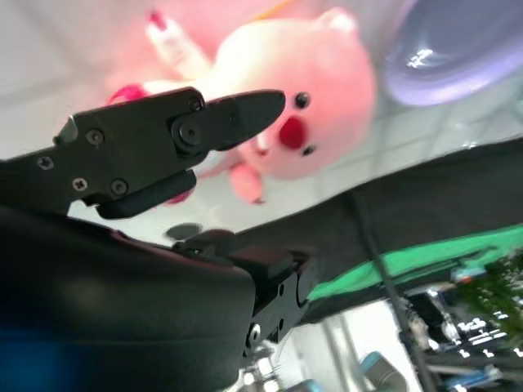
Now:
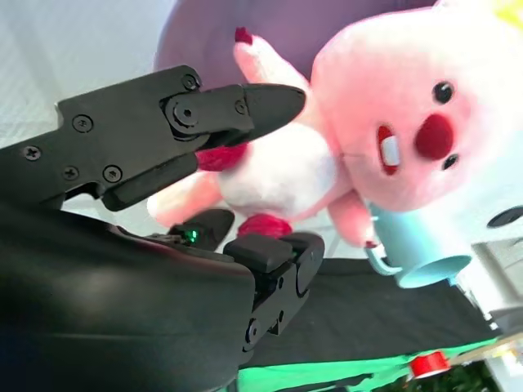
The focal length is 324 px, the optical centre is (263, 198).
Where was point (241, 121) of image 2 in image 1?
moved
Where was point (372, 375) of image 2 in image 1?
[496, 246]
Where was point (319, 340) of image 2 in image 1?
[445, 222]
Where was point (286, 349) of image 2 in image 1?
[417, 234]
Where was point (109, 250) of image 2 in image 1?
on the gripper
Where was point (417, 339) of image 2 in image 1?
out of view
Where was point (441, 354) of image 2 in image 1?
out of view
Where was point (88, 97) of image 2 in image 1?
on the gripper
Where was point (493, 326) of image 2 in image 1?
out of view
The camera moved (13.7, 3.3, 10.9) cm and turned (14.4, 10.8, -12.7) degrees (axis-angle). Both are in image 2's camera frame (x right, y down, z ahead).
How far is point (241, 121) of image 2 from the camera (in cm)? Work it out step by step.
Match in image 1: it moved, so can't triangulate
Depth by eye ≈ 9.8 cm
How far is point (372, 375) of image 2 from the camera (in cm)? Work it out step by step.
Match in image 1: (496, 246)
Lens distortion: small
With the camera's turn undone = (496, 246) rotated by (-14.4, -10.8, 12.7) degrees = (405, 368)
Parallax in x = 405 - 372 = 33 px
Pixels from centre = 405 - 263 = 142 px
Depth = (focal length * move right - pixels from centre * move ahead) / parallax = (324 * 13.7 - 142 * 10.9) / 33 = (4438.8 - 1547.8) / 33 = 2891 / 33 = 87.6 cm
